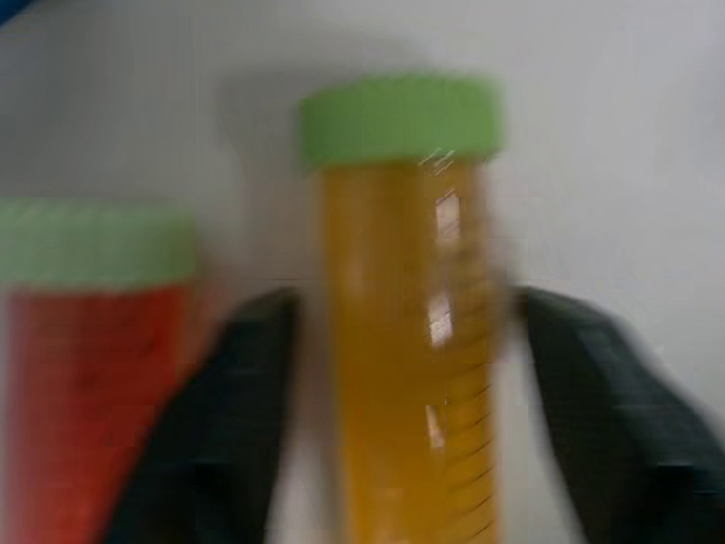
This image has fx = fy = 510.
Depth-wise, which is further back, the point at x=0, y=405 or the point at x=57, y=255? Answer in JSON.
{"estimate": "point at x=0, y=405"}
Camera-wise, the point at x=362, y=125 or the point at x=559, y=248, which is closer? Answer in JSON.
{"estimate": "point at x=362, y=125"}
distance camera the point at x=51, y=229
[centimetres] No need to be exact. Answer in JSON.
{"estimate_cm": 8}
